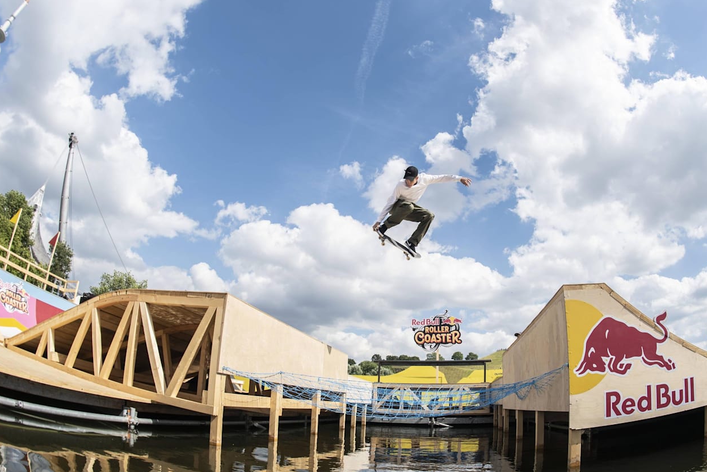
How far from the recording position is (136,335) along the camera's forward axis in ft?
58.5

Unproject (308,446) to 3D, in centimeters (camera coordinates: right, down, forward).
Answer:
(-190, 883, 1981)

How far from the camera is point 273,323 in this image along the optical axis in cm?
2156

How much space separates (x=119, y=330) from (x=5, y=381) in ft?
13.7

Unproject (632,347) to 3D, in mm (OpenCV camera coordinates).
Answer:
(7804, 3121, 13415)

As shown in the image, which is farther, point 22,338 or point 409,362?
point 409,362

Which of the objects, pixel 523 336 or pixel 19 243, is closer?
pixel 523 336

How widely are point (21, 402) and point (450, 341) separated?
126 ft

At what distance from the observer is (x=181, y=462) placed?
12511mm

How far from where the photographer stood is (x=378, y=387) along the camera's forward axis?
3725 centimetres

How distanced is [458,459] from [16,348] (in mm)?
19950

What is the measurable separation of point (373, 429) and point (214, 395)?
1929 cm

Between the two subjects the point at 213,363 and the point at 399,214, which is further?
the point at 213,363

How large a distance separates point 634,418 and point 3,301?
1357 inches

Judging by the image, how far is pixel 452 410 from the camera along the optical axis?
3052 cm

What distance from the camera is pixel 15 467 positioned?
321 inches

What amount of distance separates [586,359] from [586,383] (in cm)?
64

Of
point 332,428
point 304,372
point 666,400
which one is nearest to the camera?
point 666,400

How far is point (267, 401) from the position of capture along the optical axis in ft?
66.5

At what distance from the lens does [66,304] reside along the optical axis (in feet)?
123

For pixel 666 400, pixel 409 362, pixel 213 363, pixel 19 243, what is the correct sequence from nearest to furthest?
1. pixel 666 400
2. pixel 213 363
3. pixel 409 362
4. pixel 19 243

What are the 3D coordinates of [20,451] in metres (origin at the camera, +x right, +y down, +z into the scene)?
(-6.81, 4.40, 9.56)

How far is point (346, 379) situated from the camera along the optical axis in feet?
115
